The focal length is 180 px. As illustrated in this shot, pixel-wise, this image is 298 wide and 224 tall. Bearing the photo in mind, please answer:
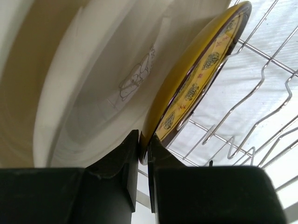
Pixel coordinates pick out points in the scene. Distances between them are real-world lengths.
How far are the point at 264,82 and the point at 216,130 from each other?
0.087 m

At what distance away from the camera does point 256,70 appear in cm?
21.3

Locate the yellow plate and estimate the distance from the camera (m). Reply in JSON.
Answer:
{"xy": [198, 89], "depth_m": 0.203}

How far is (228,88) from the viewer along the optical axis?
23.1 cm

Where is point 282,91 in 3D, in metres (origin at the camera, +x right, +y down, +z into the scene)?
(0.160, -0.028, 0.218)

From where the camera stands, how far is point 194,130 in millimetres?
272

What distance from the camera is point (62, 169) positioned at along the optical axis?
3.4 centimetres

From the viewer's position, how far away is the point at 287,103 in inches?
8.84

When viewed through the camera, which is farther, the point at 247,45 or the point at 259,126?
the point at 259,126

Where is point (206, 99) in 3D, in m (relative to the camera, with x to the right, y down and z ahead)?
(0.075, -0.021, 0.244)

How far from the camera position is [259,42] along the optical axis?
7.79 inches

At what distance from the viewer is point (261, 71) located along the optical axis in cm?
21.3

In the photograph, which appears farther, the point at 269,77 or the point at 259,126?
the point at 259,126

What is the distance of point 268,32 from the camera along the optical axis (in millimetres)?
192

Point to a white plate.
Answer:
[93,107]

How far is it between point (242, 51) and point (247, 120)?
0.307ft

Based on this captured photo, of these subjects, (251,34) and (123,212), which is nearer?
(123,212)

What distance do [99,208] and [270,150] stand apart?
0.282 metres

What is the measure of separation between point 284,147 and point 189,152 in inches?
5.28
